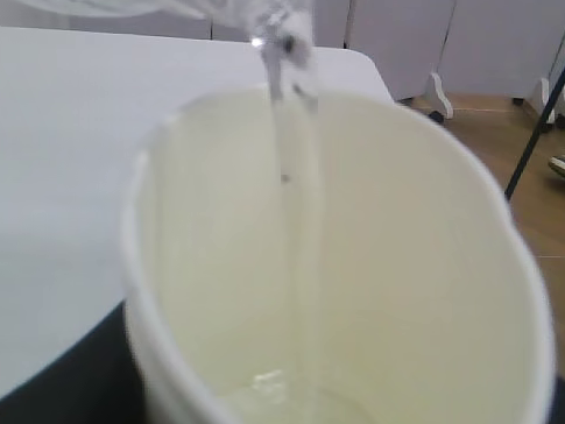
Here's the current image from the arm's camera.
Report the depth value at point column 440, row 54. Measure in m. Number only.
2.100

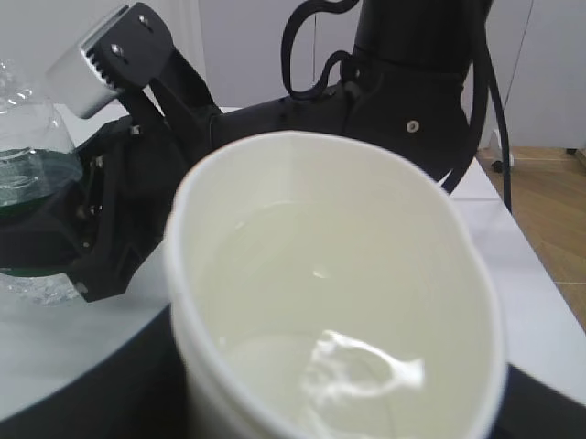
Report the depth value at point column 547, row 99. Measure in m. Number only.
2.007

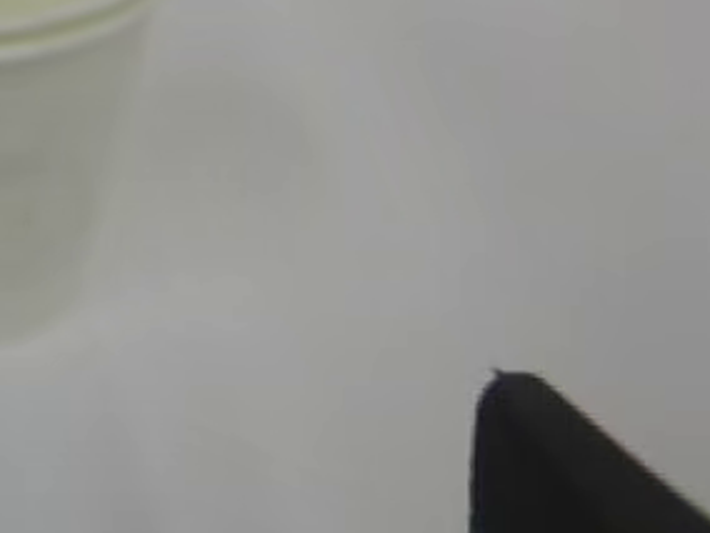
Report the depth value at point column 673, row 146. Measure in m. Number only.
0.351

